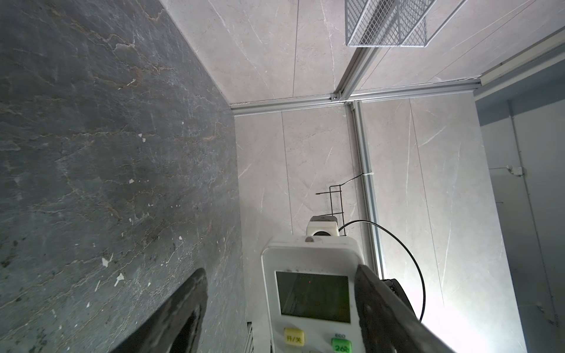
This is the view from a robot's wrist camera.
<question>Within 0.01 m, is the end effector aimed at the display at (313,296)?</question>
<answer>nope</answer>
